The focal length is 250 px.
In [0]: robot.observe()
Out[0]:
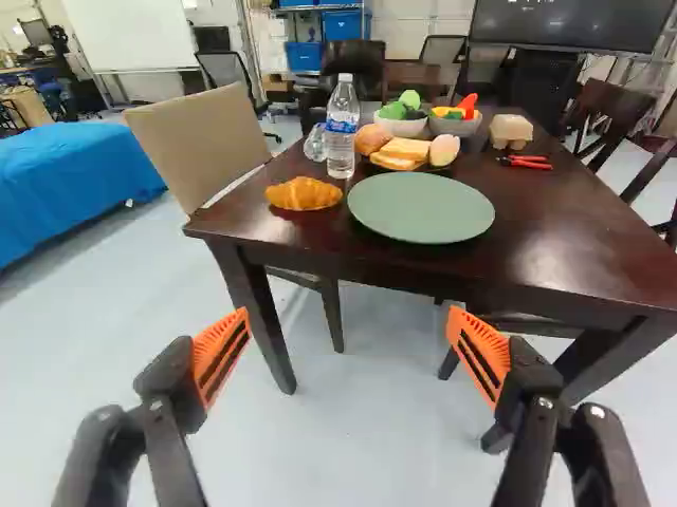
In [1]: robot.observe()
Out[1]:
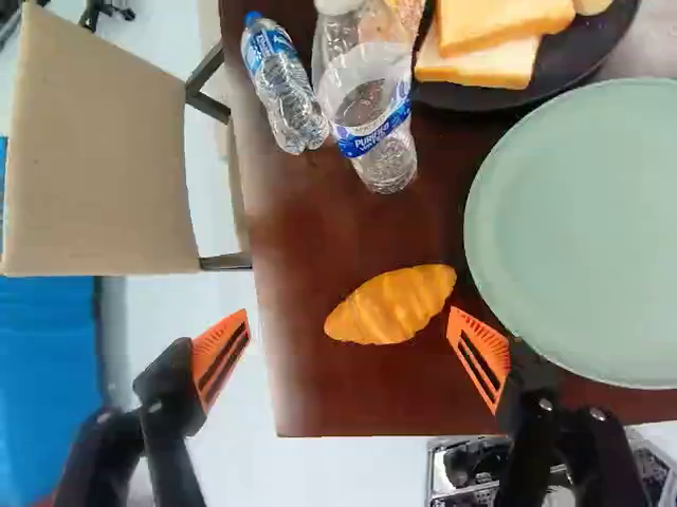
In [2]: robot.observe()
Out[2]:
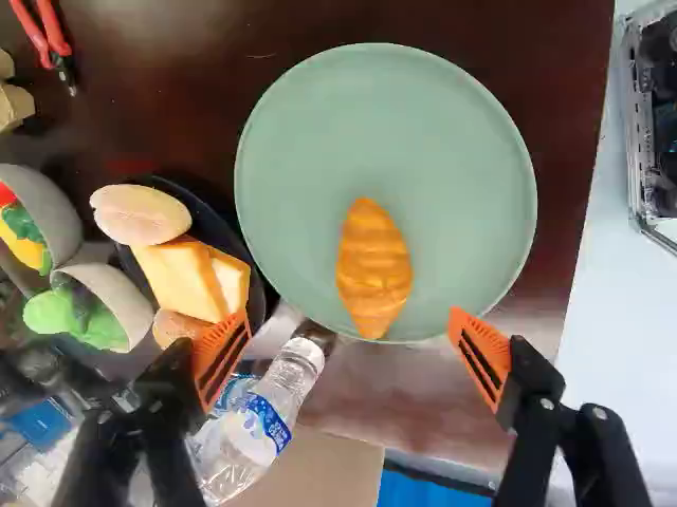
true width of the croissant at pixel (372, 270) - 6.4 cm
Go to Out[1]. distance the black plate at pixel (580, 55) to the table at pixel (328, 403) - 42.9 cm
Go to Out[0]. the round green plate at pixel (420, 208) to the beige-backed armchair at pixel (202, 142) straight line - 67.2 cm
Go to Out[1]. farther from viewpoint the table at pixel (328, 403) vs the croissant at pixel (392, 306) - the table
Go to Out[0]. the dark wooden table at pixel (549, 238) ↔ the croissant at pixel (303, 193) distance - 41.0 cm
